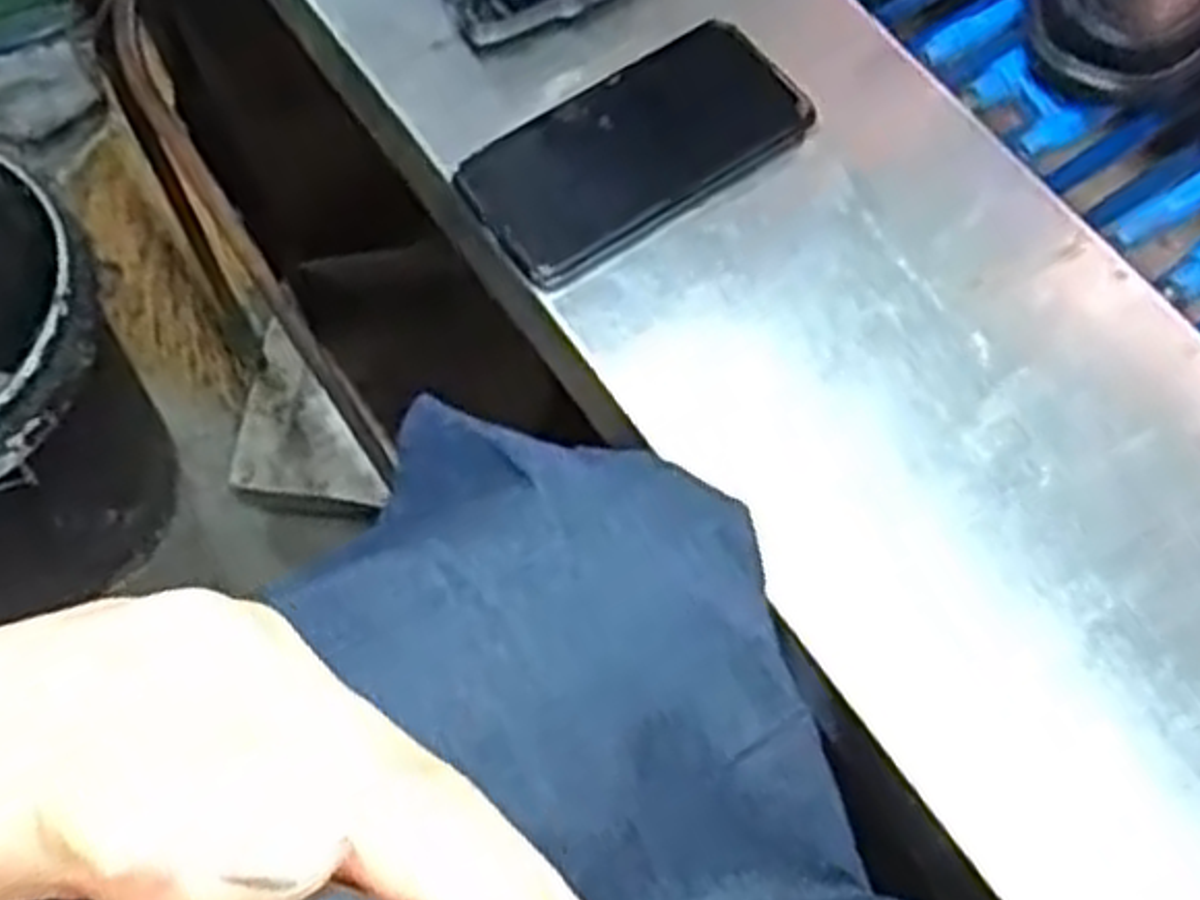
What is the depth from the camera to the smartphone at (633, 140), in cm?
64.4
